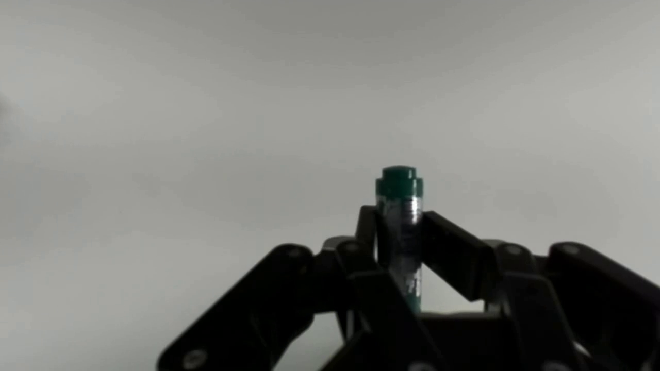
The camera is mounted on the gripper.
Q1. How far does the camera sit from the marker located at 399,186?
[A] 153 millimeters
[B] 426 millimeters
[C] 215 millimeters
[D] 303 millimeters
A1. [A] 153 millimeters

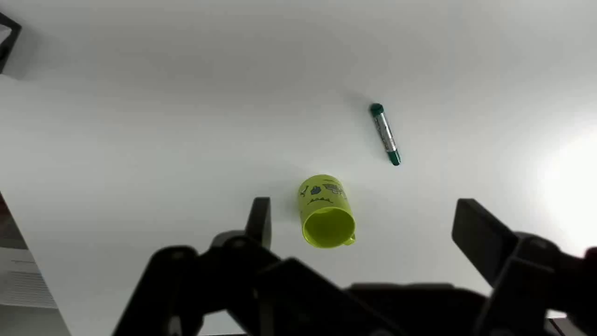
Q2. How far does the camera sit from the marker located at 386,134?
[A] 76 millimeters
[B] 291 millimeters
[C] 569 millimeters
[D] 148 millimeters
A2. [C] 569 millimeters

